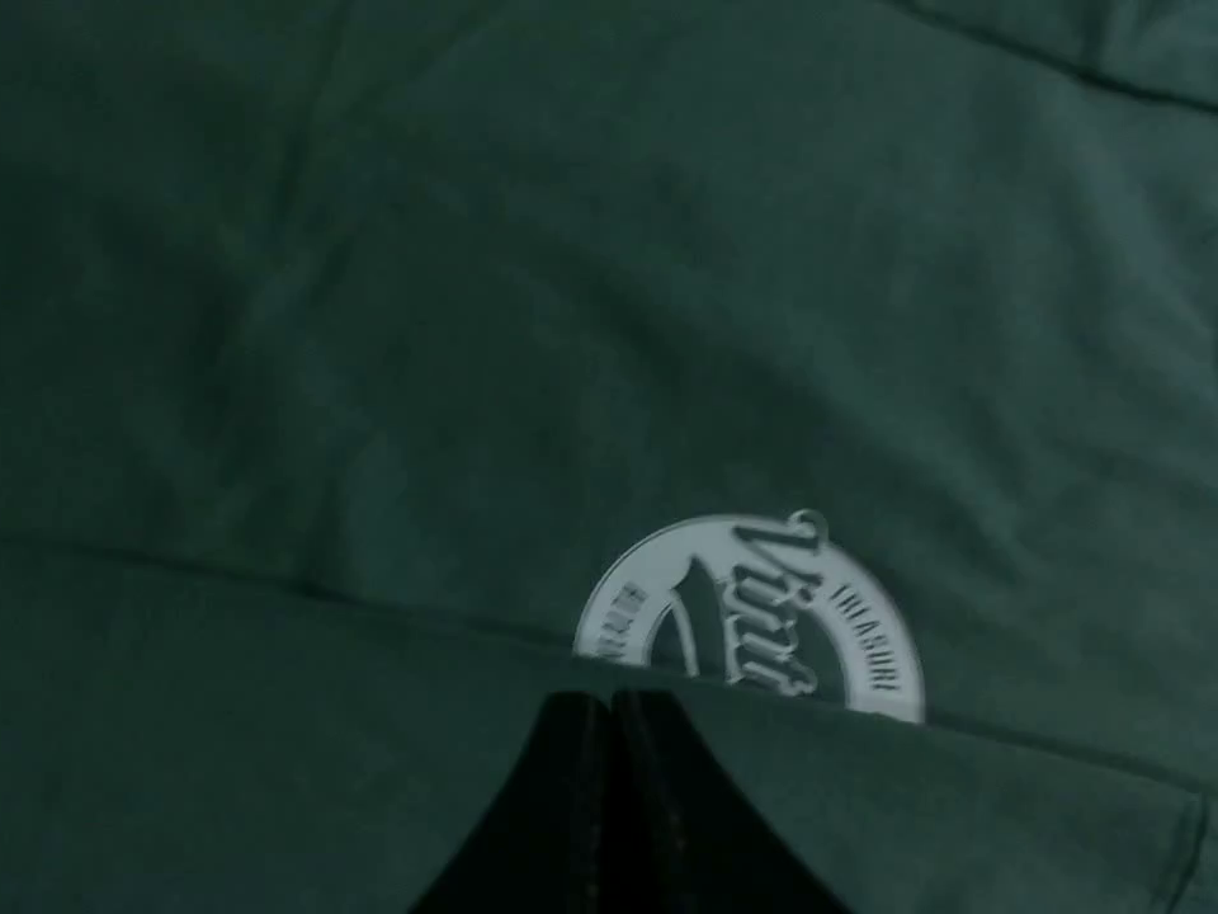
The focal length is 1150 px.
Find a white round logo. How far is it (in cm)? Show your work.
Location: (716, 604)
Edges: (613, 566), (903, 625)
Size in pixels = sqrt((903 - 613)**2 + (625 - 566)**2) = 296 px
Actual size ~ 7.1 cm
Distance = focal length * actual size / size in pixels = 1150 * 7.1 / 296 = 27.6 cm
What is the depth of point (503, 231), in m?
0.312
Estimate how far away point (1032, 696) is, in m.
0.274
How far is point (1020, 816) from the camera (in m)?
0.264
